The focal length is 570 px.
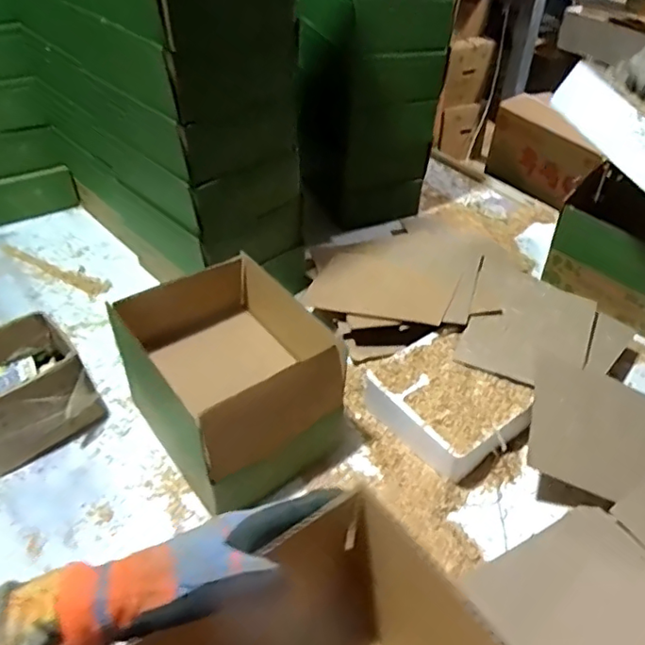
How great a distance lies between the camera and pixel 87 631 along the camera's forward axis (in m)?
0.33

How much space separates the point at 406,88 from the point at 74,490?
2.702 ft

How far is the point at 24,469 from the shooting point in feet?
2.50

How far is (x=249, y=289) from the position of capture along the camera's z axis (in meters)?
0.83

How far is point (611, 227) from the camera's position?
0.92 m

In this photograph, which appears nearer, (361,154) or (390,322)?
(390,322)

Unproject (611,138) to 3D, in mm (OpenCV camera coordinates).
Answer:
(408, -260, 767)

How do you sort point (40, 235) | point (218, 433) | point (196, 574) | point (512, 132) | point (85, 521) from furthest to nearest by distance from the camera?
point (512, 132) → point (40, 235) → point (85, 521) → point (218, 433) → point (196, 574)

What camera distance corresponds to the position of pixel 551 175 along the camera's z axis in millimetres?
2015

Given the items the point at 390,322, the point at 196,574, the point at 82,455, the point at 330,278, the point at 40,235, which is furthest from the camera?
the point at 40,235

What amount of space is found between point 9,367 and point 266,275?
35.1 centimetres

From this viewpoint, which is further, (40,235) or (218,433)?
(40,235)

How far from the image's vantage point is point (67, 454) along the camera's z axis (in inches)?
30.86

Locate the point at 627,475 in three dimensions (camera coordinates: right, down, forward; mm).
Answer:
(396, 199, 713)

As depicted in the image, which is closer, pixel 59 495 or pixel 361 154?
pixel 59 495

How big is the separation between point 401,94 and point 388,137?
0.08 metres

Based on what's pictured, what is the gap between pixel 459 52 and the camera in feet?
8.56

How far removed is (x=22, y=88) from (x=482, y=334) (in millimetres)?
931

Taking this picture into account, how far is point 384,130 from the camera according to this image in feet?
3.42

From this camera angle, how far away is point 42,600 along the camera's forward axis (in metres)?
0.33

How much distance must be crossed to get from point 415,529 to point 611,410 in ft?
1.04

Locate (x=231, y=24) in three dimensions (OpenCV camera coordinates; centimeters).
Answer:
(-10.5, -35.2, 67.6)

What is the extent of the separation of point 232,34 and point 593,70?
522 millimetres
